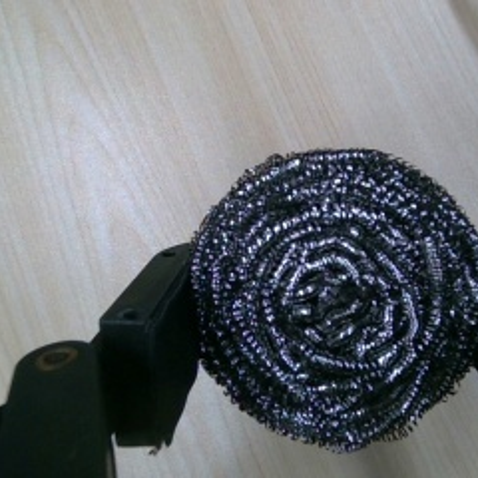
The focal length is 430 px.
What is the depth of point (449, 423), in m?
0.15
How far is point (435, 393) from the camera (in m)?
0.07
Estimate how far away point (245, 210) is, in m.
0.07
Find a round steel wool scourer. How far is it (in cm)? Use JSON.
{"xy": [341, 261], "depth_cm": 6.9}
